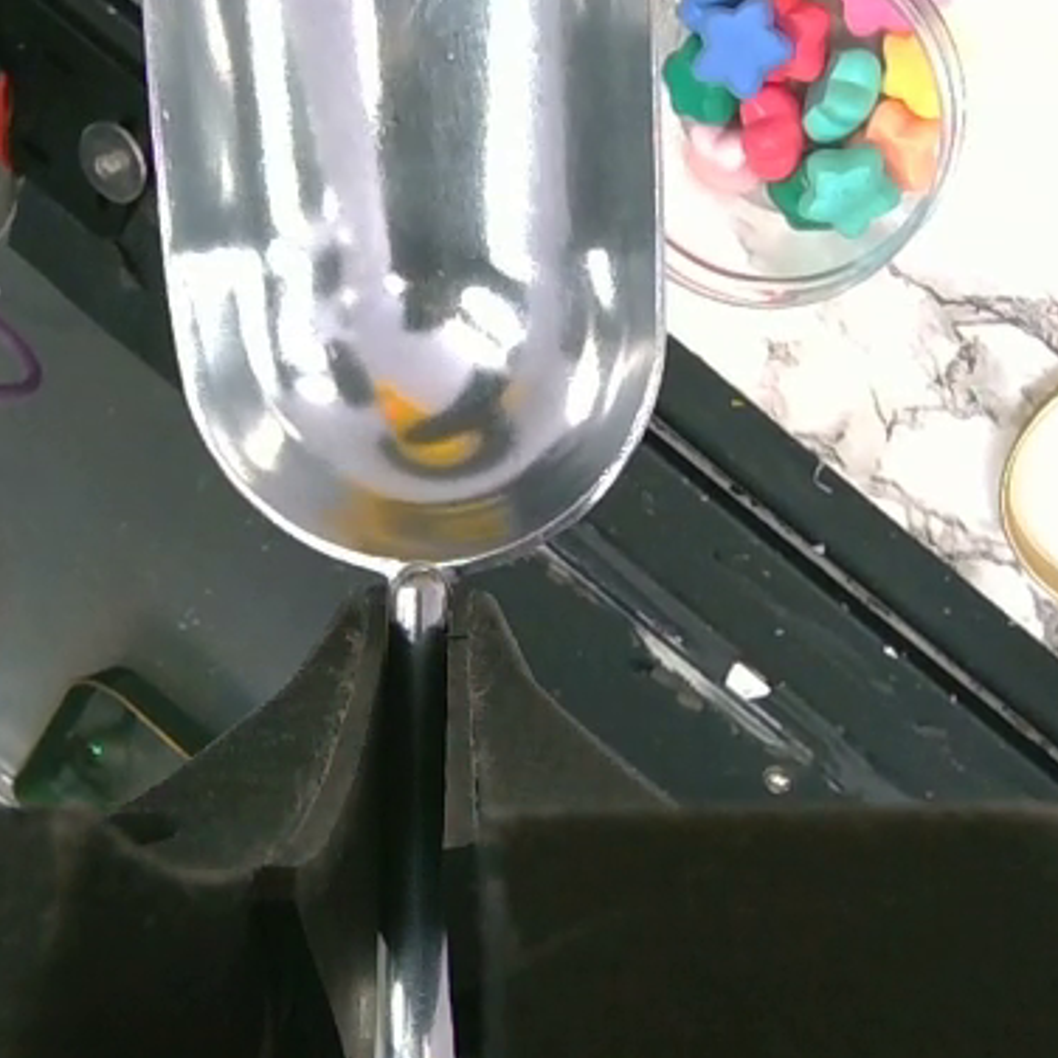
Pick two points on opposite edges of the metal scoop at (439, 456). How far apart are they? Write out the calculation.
True size ≈ 4.7 cm
Endpoints: (221, 462), (629, 451)
Size in pixels = √((629 − 221)² + (462 − 451)²) = 408 px
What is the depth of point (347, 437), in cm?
12.9
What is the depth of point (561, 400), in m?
0.129
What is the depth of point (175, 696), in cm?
57.5
